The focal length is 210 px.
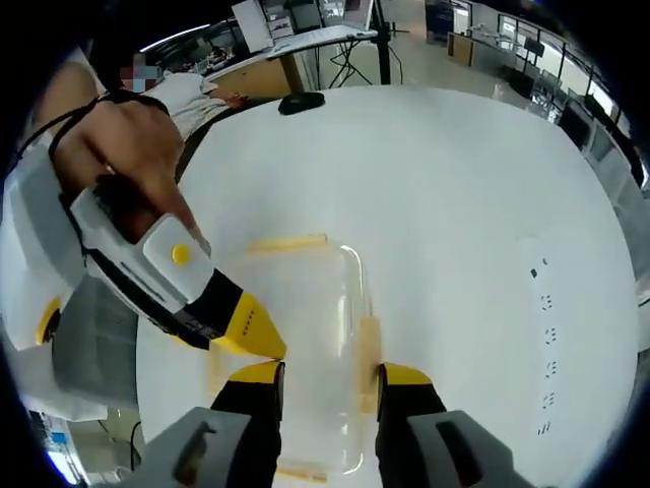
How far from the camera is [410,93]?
35.1 cm

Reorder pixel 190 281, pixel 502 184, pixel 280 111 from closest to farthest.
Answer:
pixel 190 281 < pixel 502 184 < pixel 280 111

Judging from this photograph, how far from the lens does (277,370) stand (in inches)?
3.74

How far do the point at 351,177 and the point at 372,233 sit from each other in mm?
89

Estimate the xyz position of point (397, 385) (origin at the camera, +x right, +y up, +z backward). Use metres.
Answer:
(0.033, -0.057, -0.081)

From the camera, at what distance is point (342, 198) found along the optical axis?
25.5 cm

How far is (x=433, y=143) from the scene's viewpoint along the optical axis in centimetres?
27.2

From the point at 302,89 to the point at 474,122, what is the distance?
168.2 cm

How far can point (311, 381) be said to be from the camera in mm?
182

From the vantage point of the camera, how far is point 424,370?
0.546 feet

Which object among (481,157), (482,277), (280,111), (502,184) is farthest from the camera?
(280,111)

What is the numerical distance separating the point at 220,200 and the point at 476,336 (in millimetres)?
384

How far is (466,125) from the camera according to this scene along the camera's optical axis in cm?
28.4

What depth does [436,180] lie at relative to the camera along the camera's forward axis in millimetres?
244

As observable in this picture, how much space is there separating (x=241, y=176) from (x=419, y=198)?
273 mm

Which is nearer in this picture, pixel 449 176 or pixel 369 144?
pixel 449 176

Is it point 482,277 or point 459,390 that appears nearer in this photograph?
point 459,390

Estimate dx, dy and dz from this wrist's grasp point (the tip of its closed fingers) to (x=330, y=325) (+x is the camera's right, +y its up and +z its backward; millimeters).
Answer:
(-6, -8, -73)

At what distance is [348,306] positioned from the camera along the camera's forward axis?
20.5cm

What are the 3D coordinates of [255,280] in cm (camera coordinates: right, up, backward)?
(-7.9, -2.3, -23.5)

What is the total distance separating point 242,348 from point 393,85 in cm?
58.2

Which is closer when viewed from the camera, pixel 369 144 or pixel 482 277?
pixel 482 277

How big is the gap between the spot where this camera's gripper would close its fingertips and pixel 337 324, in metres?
0.072

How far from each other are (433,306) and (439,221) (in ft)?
0.328

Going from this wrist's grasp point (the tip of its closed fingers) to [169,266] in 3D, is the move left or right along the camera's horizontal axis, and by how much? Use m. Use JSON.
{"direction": "left", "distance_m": 0.067}

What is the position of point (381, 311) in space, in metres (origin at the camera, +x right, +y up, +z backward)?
(0.054, -0.050, -0.197)

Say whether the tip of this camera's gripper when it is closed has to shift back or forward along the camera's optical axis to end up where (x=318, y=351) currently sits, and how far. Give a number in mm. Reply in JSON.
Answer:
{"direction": "forward", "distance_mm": 65}
